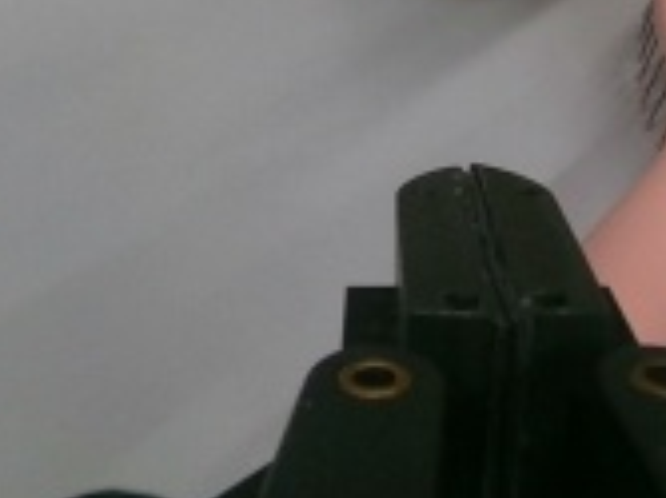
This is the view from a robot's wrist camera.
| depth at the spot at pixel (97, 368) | 16 cm |
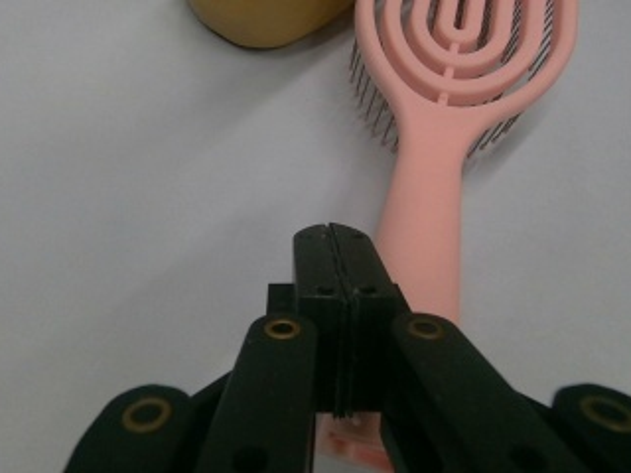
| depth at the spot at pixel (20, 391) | 11 cm |
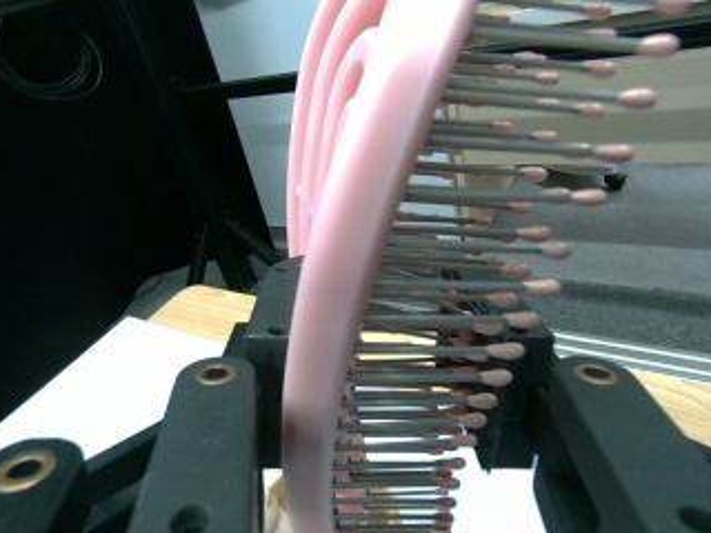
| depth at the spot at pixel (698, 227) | 147 cm |
